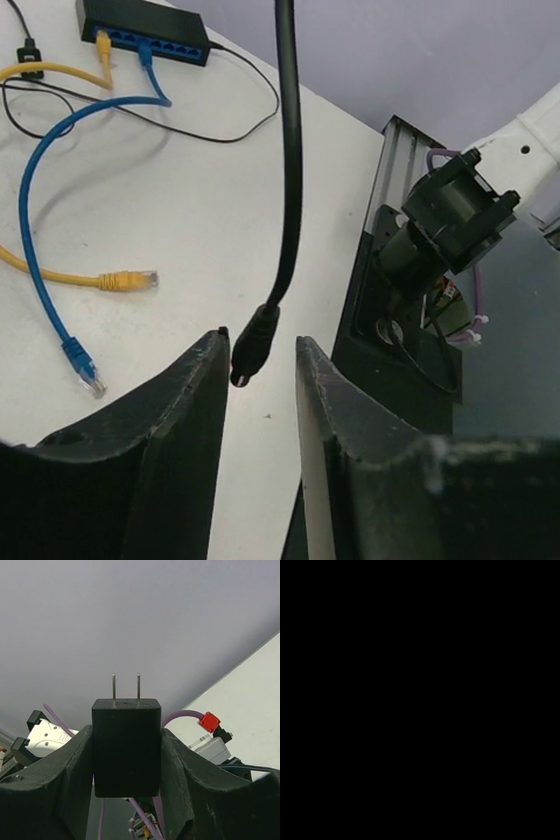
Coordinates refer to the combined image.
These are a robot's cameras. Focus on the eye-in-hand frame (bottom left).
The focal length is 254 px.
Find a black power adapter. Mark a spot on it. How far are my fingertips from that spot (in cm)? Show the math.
Where the fingertips would meet: pixel (126, 730), depth ≈ 14.9 cm
Black power adapter: pixel (126, 746), depth ≈ 13.0 cm
Forward = object depth - fingertip depth = 13.0 - 14.9 = -1.9 cm
Right of the fingertips ≈ 0.0 cm
Down from the fingertips ≈ 0.6 cm
Distance = sqrt(forward^2 + right^2 + down^2) = sqrt((-1.9)^2 + 0.0^2 + 0.6^2) = 2.0 cm
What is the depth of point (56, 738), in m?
0.478
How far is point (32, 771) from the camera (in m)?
0.079
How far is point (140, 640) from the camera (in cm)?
72.0
